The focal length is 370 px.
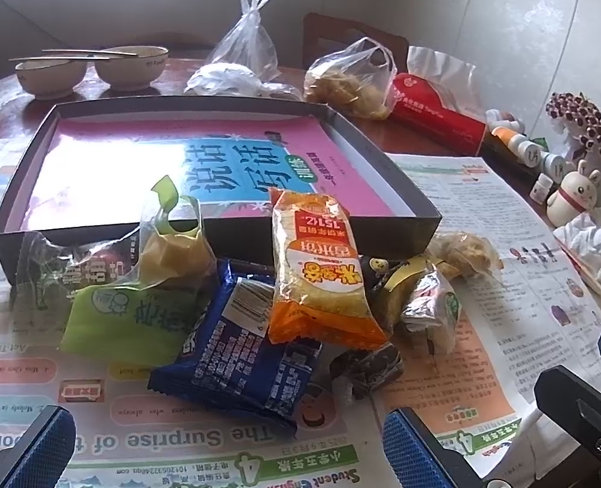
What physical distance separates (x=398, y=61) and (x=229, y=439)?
1437 millimetres

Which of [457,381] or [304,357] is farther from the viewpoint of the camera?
[457,381]

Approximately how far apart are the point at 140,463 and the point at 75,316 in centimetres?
7.1

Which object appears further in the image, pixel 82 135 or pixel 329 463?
pixel 82 135

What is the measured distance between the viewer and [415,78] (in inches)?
22.67

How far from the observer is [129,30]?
1.082 metres

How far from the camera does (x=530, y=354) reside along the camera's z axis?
24.2cm

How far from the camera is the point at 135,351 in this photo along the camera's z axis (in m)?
0.153

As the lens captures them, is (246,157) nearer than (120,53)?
Yes

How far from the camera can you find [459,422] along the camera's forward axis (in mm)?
181

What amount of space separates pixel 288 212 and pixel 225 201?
0.095 metres

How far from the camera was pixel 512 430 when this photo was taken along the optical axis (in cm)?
17.8

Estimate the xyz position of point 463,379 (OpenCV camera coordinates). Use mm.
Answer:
(106, 79, 207)

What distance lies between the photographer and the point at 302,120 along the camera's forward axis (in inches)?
16.25

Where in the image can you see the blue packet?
(241, 355)

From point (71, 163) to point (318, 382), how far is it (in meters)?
0.262

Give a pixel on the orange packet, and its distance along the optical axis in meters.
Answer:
(320, 271), 0.154 meters

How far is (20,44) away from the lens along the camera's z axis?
2.980ft

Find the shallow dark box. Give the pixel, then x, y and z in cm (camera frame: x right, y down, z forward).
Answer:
[398, 237], at (7.1, -0.6, 26.4)

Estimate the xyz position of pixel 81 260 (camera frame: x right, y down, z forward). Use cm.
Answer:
(-10.2, 0.5, 15.4)
